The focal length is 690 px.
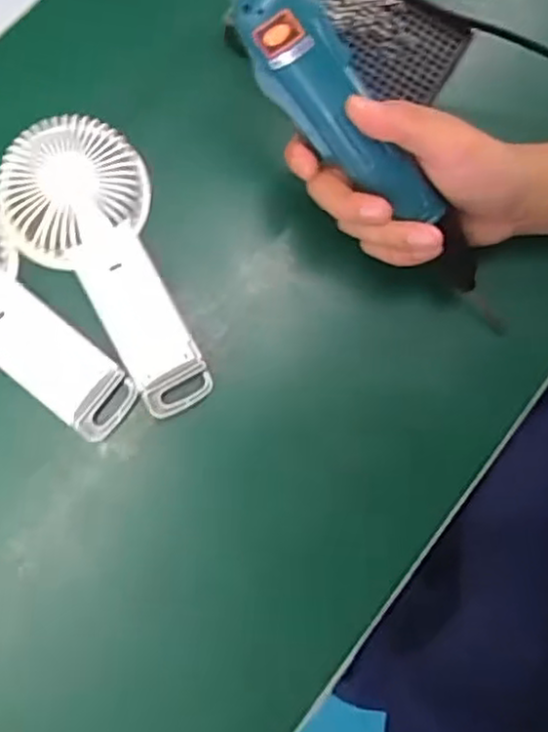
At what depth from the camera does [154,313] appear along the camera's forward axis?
383 millimetres

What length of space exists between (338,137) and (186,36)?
16.8 cm

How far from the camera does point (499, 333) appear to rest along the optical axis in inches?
17.88

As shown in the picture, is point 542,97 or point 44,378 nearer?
point 44,378

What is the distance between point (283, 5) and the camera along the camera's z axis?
30.9 cm

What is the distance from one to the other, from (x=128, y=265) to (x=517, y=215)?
0.702ft

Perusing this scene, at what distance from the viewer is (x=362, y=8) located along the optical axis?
0.428m

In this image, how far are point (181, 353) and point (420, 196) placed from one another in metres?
0.153

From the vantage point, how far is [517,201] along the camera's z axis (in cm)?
37.8

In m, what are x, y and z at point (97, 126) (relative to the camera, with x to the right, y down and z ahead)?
(-0.102, -0.139, 0.375)

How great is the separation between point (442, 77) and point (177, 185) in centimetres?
18.5

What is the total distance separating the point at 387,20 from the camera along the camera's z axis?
0.430 metres

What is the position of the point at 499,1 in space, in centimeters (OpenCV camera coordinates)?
(16.3, -26.5, 49.1)

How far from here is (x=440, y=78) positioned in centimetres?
43.3

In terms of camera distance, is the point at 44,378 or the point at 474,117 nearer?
the point at 44,378

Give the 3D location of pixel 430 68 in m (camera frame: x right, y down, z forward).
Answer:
(0.099, -0.190, 0.433)

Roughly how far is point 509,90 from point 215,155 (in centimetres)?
19.4

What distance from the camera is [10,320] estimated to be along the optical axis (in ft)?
1.203

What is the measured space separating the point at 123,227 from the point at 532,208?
22.3 cm

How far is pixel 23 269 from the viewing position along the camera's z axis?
397mm
